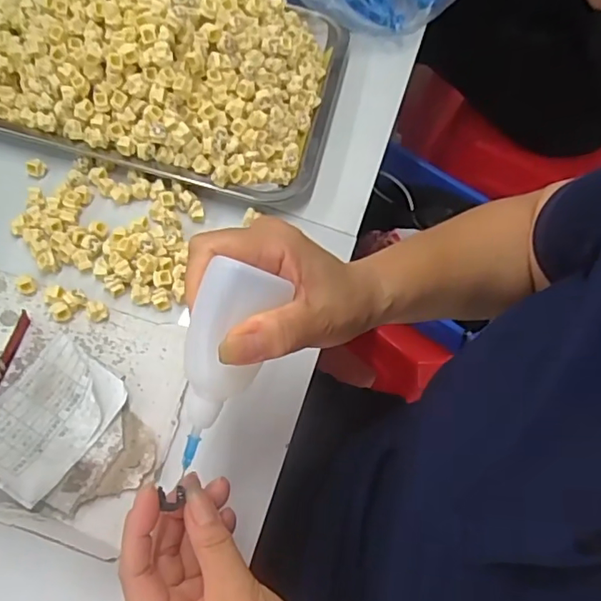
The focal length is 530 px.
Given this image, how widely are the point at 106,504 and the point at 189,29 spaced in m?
0.371

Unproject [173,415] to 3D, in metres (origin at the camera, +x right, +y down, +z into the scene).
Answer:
(-0.091, 0.082, 0.357)

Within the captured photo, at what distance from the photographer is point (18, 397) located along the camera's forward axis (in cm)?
33.3

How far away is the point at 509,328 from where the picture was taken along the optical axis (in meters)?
0.289

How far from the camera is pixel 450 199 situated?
0.870 metres

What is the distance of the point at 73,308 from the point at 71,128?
0.160 meters

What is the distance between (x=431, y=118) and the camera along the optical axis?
1.408m

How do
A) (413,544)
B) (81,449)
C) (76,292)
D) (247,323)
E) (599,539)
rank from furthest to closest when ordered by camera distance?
(76,292)
(81,449)
(413,544)
(247,323)
(599,539)

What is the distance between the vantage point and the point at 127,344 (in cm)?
37.7

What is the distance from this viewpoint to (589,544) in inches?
7.72

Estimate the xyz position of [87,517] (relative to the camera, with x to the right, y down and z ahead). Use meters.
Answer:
(-0.135, 0.137, 0.304)

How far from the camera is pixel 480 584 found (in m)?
0.217

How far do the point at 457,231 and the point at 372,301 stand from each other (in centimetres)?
11.6

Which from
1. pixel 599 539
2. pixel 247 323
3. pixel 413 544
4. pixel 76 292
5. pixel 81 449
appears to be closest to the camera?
pixel 599 539

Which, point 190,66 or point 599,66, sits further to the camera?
point 599,66

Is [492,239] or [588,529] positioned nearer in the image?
[588,529]

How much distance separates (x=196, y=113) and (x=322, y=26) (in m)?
0.212

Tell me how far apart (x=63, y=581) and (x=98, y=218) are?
0.947ft

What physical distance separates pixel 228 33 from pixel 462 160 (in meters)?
0.749

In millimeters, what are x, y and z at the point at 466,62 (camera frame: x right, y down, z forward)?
(253, -371, 967)

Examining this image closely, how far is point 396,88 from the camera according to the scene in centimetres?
58.3

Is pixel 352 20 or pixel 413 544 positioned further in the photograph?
pixel 352 20

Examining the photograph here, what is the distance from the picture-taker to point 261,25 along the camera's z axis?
1.678ft
